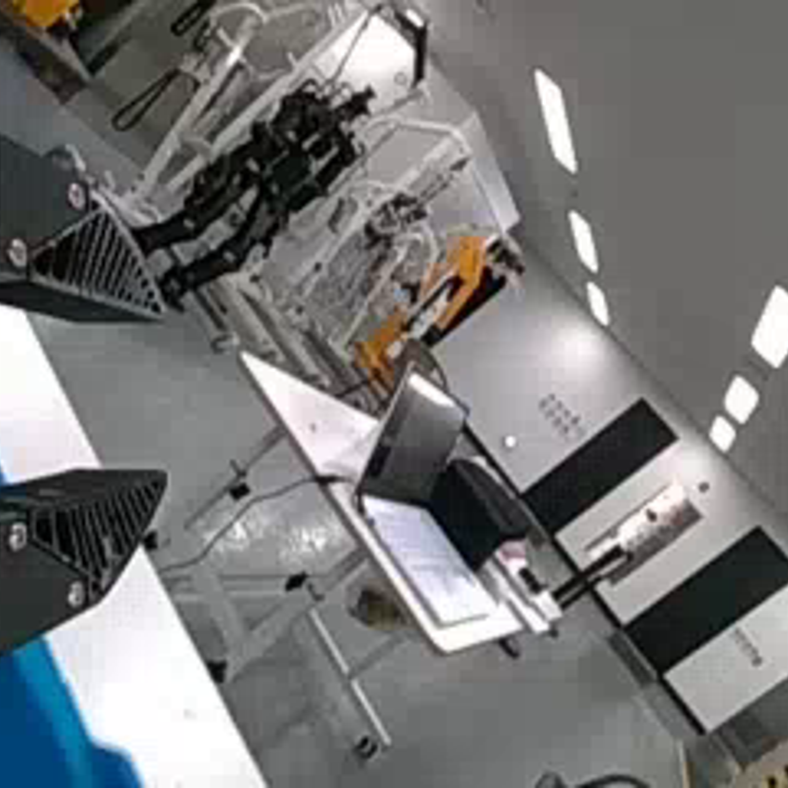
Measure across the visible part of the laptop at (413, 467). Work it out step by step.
Real size ≈ 36.8 cm
Endpoints: (401, 383), (436, 617)
Size in the image = √((436 - 401)² + (617 - 383)²) = 237 px
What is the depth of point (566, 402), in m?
8.366
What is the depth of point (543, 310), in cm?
841.5
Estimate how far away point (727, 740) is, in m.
8.169
